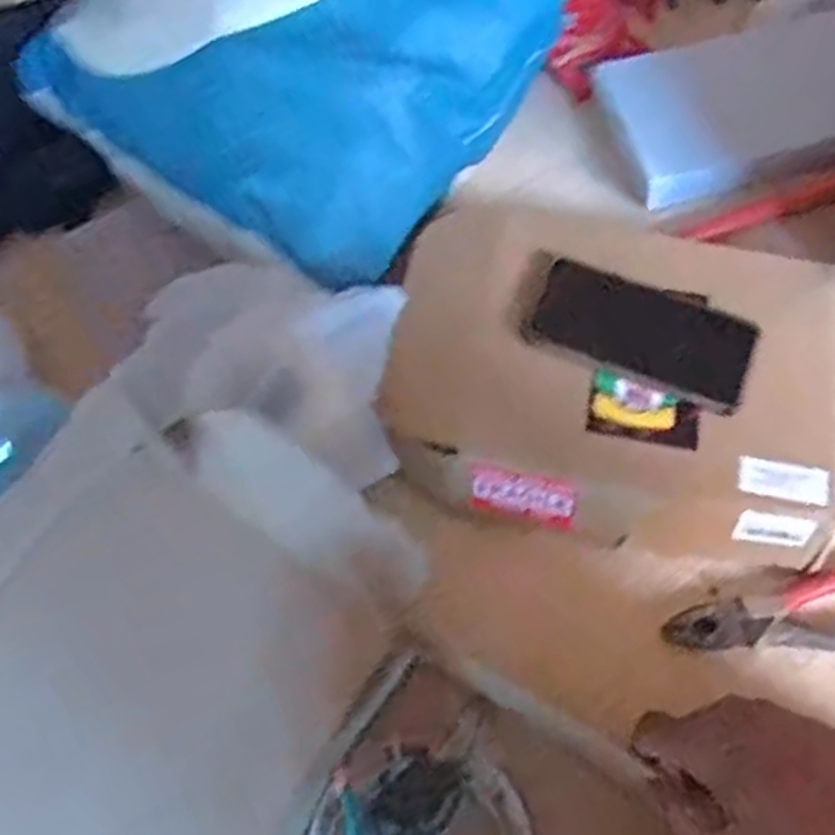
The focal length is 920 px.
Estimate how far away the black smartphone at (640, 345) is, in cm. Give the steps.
Edge pixels: (541, 291), (749, 368)
Real span across the line of sight ~ 16.0 cm
Span in the image = sqrt((749 - 541)**2 + (368 - 291)**2) = 222 px
Distance = focal length * real span / span in the image = 920 * 16.0 / 222 = 66.3 cm
